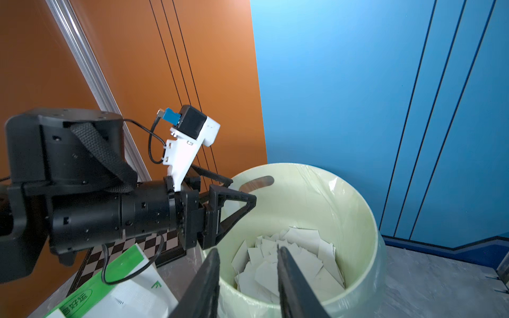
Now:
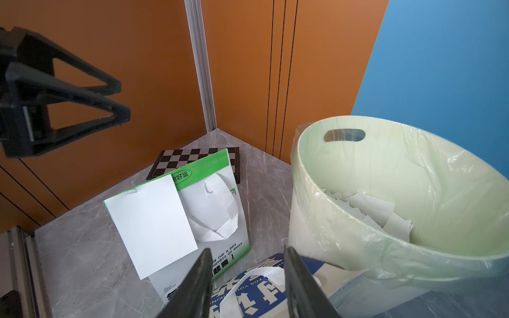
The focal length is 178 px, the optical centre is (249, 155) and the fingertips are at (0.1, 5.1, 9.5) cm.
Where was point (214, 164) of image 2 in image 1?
[122, 268]
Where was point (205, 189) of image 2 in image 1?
[117, 301]
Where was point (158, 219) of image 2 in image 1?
out of view
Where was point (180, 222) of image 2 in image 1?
out of view
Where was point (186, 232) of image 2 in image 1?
out of view
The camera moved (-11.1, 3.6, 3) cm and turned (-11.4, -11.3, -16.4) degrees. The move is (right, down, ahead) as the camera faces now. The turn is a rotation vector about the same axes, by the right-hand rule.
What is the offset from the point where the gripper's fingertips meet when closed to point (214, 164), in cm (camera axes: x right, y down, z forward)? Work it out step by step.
In image 1: (122, 268)
Lens distortion: small
Without the rotation = (122, 268) rotated by (11.4, 11.3, 16.4) degrees = (159, 187)
Parallax in x = 159 - 214 = -55 px
Pixels from centre = 159 - 249 = -90 px
Depth = (focal length · move right - pixels from centre · move ahead) / parallax = (178 · (-11.1) - (-90) · 3) / (-55) = (-1975.8 - (-270)) / (-55) = -1705.8 / (-55) = 31.0 cm
Right of the camera = (x - centre x) · depth / focal length = (214 - 249) · 31.0 / 178 = -6.1 cm
Down from the camera = (y - centre y) · depth / focal length = (164 - 155) · 31.0 / 178 = 1.6 cm
From the fingertips = (right, down, depth) - fingertips = (-6.1, 1.6, 31.0) - (0.1, 5.1, 9.5) = (-6.2, -3.5, 21.5) cm
If I closed now, would that point be between the fingertips? no
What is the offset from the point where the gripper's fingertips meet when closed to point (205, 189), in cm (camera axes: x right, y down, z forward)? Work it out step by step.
In image 1: (117, 301)
Lens distortion: small
Without the rotation = (117, 301) rotated by (11.4, 11.3, 16.4) degrees = (152, 209)
Parallax in x = 152 - 205 = -53 px
Pixels from centre = 152 - 249 = -97 px
Depth = (focal length · move right - pixels from centre · move ahead) / parallax = (178 · (-11.1) - (-97) · 3) / (-53) = (-1975.8 - (-291)) / (-53) = -1684.8 / (-53) = 31.8 cm
Right of the camera ≈ -7.7 cm
Down from the camera ≈ 5.8 cm
From the fingertips = (right, down, depth) - fingertips = (-7.7, 5.8, 31.8) - (0.1, 5.1, 9.5) = (-7.8, 0.7, 22.3) cm
If I closed now, would that point be between the fingertips? no
